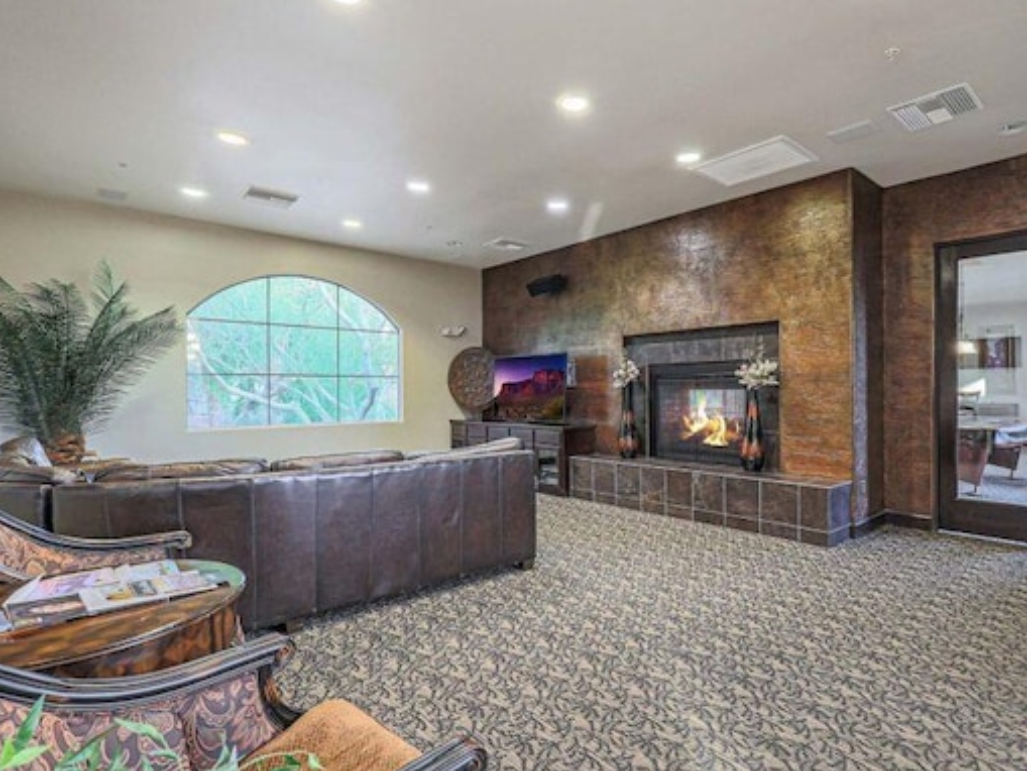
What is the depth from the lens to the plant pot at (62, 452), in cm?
491.4
